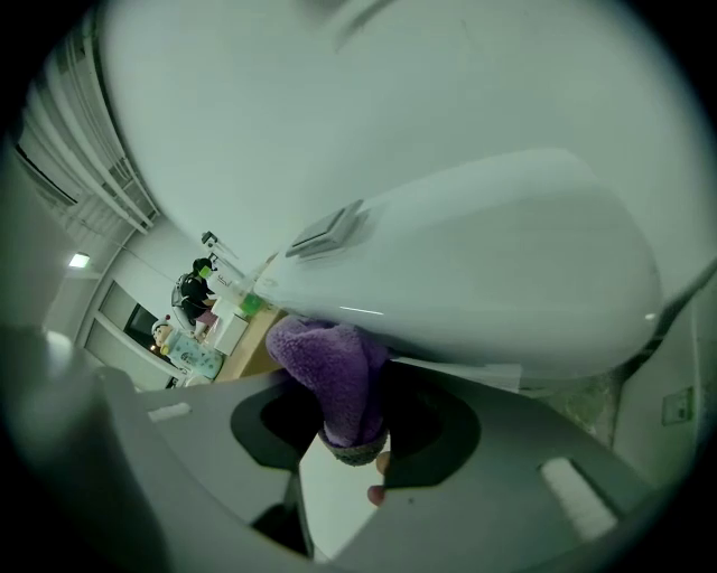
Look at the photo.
proximity winner the spot at pixel (258, 330) vs the spot at pixel (401, 184): The spot at pixel (401, 184).
nearer to lens (the spot at pixel (245, 251) / the spot at pixel (303, 184)): The spot at pixel (303, 184).
lens-to-spot at pixel (248, 202) distance: 51.1 centimetres.
the spot at pixel (210, 353) depth beyond the spot at pixel (366, 431): 28.3 centimetres.
